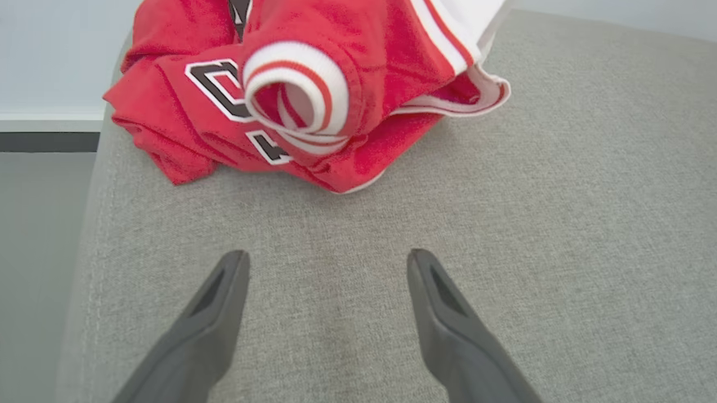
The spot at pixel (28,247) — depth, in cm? The spot at pixel (28,247) sits about 48.5 cm away.
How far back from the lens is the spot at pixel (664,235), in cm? 19.9 cm from the camera.
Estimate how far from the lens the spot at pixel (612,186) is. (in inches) Approximately 8.5 in.
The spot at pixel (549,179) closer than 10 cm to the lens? No
